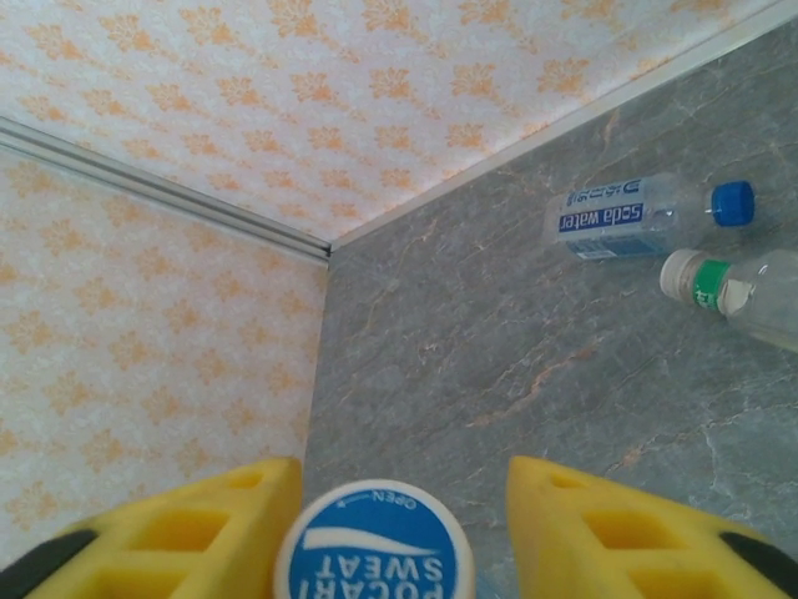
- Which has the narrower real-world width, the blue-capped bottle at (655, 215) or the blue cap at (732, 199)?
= blue cap
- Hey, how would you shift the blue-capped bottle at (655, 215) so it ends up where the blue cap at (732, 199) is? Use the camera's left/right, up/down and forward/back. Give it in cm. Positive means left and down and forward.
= [-4.1, -0.7, -2.9]
